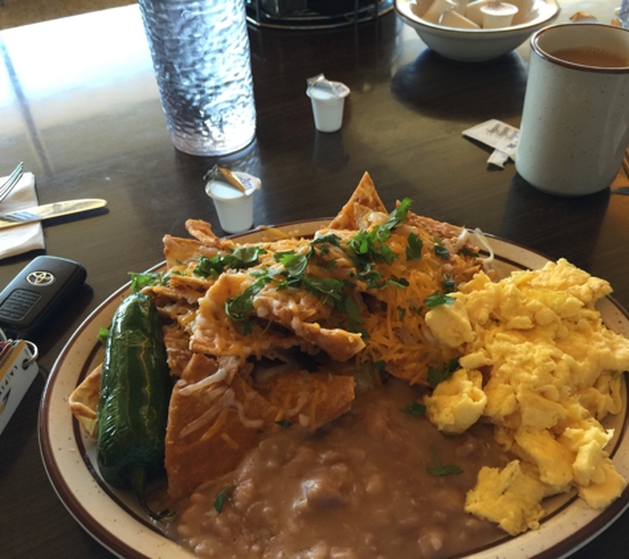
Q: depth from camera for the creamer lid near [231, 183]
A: 0.596 m
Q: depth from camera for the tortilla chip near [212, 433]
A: 0.440 m
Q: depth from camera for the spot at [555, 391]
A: 0.447 m
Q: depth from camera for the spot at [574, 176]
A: 0.613 m
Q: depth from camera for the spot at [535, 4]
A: 0.786 m
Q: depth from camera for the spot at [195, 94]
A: 0.663 m
